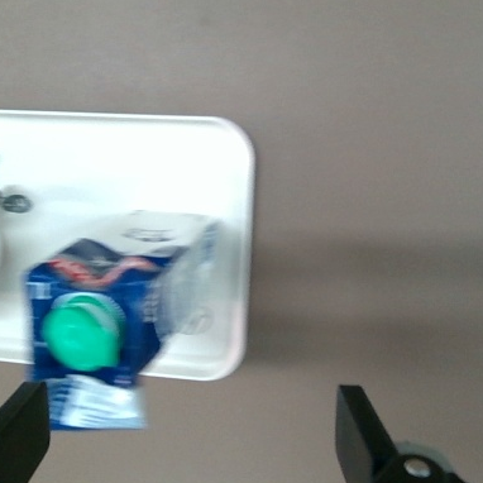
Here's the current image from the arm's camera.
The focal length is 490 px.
d(the tray located at (65, 170), the green cap located at (84, 328)) (cm) = 22.9
